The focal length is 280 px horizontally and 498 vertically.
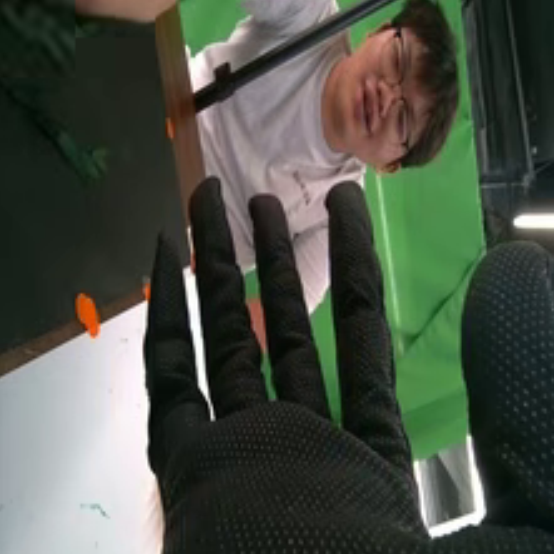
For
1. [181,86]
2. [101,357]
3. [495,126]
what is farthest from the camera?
[495,126]

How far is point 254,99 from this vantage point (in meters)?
0.65

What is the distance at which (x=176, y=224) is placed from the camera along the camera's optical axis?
0.37m

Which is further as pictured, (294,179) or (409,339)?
(409,339)

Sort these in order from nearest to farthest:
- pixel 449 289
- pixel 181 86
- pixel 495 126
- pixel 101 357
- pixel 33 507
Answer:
1. pixel 33 507
2. pixel 101 357
3. pixel 181 86
4. pixel 449 289
5. pixel 495 126

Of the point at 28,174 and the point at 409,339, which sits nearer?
the point at 28,174

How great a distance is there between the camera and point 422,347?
54.96 inches

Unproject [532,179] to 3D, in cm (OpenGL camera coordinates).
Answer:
(196.1, 42.2, -214.2)

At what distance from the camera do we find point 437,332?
1.38m

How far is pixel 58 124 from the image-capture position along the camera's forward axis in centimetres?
20.8

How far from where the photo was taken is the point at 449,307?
53.94 inches

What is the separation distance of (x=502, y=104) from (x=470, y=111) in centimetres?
134.9

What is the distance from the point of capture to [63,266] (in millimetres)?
196

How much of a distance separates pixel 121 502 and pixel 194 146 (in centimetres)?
34.7

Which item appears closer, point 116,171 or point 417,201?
point 116,171

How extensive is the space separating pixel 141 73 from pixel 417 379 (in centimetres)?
143.4

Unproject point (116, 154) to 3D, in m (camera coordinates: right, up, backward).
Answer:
(-0.154, 0.066, -0.270)

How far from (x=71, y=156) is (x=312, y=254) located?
57.3cm

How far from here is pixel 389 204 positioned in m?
1.40

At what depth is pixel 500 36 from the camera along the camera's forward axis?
7.404 ft

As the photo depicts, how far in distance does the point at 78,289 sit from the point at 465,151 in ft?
5.19

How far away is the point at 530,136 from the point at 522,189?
227 mm

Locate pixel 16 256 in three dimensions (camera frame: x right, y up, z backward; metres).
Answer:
(-0.153, 0.007, -0.165)
